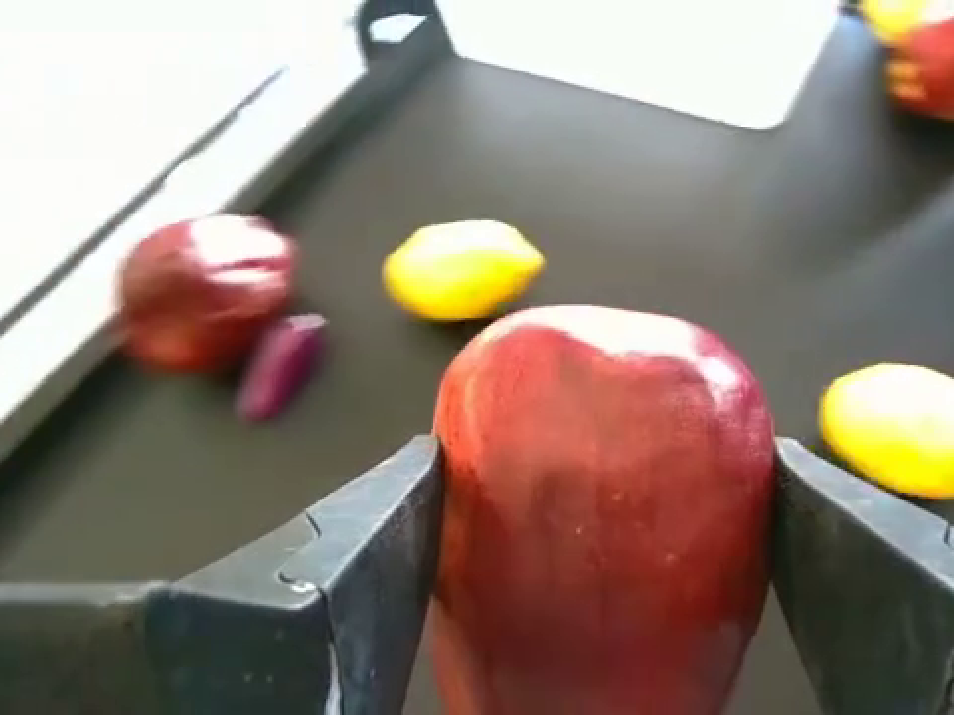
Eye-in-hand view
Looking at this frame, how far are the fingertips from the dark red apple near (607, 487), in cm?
2.2
